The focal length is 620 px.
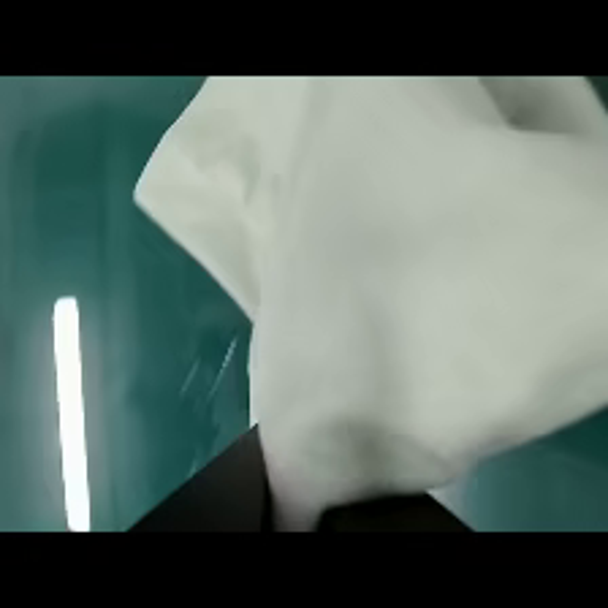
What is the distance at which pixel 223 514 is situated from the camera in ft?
0.359

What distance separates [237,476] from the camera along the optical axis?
12.6cm

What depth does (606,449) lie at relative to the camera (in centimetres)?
29.4
